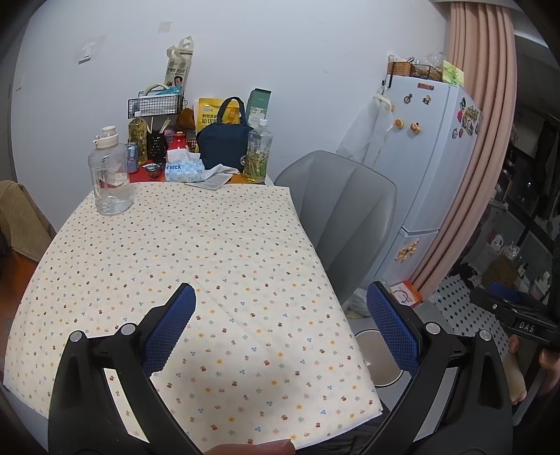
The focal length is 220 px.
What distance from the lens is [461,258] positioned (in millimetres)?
1666

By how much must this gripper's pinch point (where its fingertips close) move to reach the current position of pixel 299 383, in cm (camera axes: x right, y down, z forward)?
(2.7, 18.7, 10.9)

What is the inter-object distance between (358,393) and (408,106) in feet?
4.231

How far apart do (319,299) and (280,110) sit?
1006mm

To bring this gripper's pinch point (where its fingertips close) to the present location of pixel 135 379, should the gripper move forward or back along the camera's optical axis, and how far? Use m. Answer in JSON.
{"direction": "back", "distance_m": 0.090}

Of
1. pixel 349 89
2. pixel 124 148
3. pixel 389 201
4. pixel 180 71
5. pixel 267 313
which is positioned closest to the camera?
pixel 267 313

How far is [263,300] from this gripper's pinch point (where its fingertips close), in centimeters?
24.9

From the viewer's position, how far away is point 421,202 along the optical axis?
936mm

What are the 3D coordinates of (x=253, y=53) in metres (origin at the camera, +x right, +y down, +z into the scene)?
(-0.132, -0.858, 0.825)

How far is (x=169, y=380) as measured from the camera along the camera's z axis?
20.1 centimetres

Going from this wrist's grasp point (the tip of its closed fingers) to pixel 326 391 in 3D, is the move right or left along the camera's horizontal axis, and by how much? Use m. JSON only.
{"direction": "right", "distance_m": 0.066}

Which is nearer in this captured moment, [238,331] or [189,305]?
[189,305]

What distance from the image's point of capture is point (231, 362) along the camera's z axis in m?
0.249

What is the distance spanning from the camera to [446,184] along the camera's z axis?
0.936 m

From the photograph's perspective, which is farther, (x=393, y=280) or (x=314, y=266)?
(x=393, y=280)

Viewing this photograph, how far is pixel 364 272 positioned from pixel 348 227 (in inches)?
6.75

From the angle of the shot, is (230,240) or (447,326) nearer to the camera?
(230,240)

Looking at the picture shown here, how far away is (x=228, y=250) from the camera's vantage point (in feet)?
1.464

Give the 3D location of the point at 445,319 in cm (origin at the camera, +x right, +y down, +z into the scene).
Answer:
(132.7, 76.9, 121.9)

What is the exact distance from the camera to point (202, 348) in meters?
0.258

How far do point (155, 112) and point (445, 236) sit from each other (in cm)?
183.0

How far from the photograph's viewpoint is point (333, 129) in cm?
117.9

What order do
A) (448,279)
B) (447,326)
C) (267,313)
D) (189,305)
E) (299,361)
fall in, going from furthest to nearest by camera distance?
1. (448,279)
2. (447,326)
3. (267,313)
4. (299,361)
5. (189,305)

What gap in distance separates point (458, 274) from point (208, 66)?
2.914m

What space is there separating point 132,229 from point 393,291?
1.509 meters

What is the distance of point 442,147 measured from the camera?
778 mm

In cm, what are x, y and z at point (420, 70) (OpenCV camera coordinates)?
(79.0, -86.4, 77.4)
